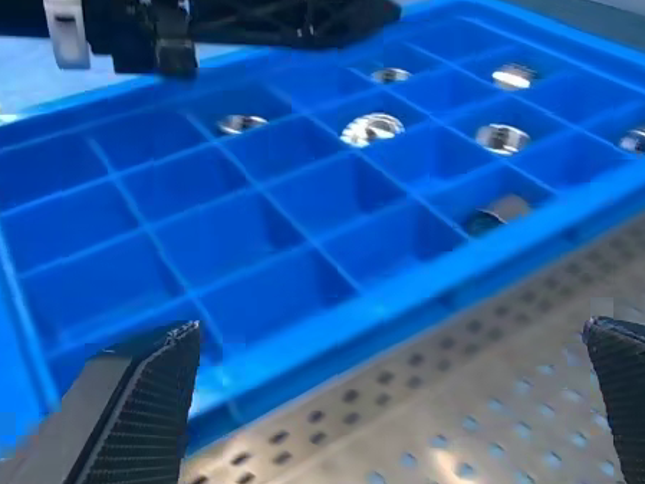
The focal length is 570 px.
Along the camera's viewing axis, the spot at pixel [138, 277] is twenty-seven centimetres out.
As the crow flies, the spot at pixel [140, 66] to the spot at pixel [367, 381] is fifteen centimetres.
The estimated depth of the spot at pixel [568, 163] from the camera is thirty-one centimetres.
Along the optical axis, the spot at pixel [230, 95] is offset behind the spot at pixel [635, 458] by twenty-seven centimetres.
